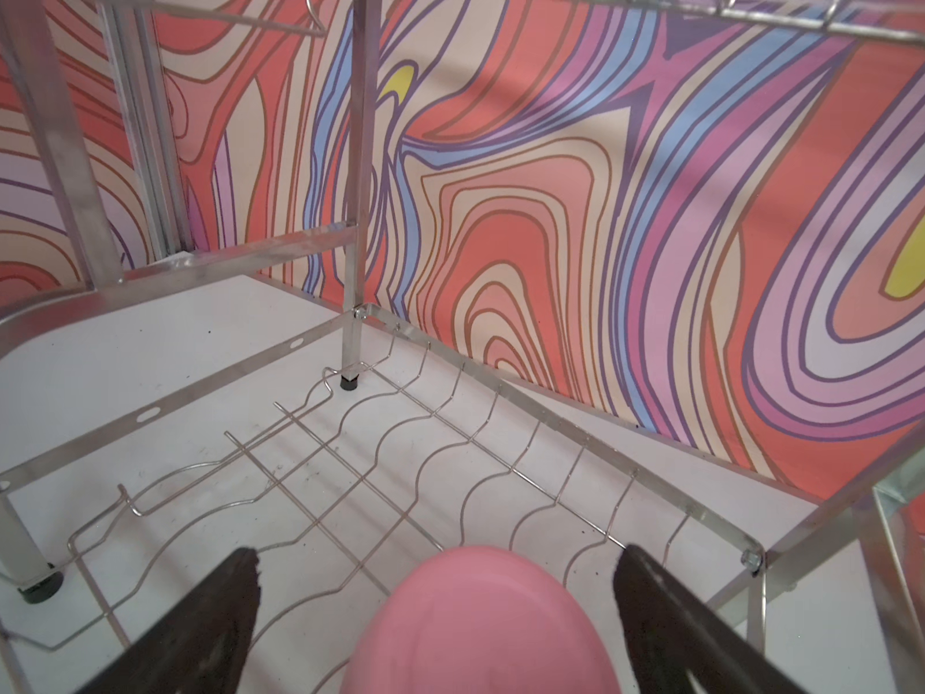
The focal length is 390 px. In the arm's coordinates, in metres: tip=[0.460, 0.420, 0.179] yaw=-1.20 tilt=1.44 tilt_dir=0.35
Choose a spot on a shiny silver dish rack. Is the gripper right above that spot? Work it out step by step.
Shiny silver dish rack: at (863, 514)
Where the gripper would land: (420, 585)
Gap right in the image ≈ 0.187 m
Gap up in the image ≈ 0.044 m
Image right, in the arm's axes = (cos(yaw), sin(yaw)) = (cos(-1.20), sin(-1.20)) = (0.362, -0.932)
Image up, in the arm's axes = (-sin(yaw), cos(yaw)) = (0.932, 0.362)
Move = gap right × image right + gap up × image up = 0.187 × (0.362, -0.932) + 0.044 × (0.932, 0.362) = (0.109, -0.158) m
New position = tip + move = (0.460, 0.420) + (0.109, -0.158) = (0.569, 0.262) m
Length of the move = √(0.109² + (-0.158)²) = 0.192 m
Lined up (within 0.02 m)? 0.192 ≥ 0.02, so no
